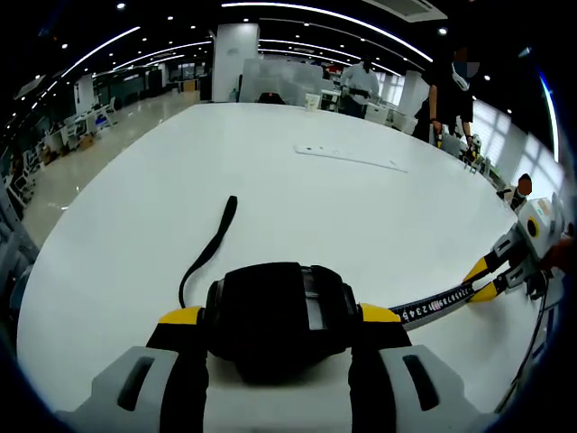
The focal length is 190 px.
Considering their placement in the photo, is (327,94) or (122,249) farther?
(327,94)

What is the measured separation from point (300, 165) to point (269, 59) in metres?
0.904

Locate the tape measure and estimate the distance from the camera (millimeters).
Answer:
(275, 293), 77 millimeters

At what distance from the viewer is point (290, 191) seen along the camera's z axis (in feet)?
0.927

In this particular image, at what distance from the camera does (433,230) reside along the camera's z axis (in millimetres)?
260

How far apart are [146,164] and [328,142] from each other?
1.470 feet

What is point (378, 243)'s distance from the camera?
22.4cm

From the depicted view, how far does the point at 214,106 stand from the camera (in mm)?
745

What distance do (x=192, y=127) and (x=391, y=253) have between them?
60.0cm

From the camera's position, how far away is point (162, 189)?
0.841ft

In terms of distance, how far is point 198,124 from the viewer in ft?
1.680

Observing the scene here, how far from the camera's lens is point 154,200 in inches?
9.33

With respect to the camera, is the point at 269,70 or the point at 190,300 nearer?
the point at 190,300

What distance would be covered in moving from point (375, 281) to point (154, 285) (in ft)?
0.753

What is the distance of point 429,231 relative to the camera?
257 mm

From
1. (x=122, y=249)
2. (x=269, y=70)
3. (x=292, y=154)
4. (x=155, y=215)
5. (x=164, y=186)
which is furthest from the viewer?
(x=269, y=70)

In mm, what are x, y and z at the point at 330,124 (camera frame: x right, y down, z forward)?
(180, -369, 652)

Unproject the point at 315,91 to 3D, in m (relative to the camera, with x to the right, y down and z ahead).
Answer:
(0.180, -0.714, 0.875)
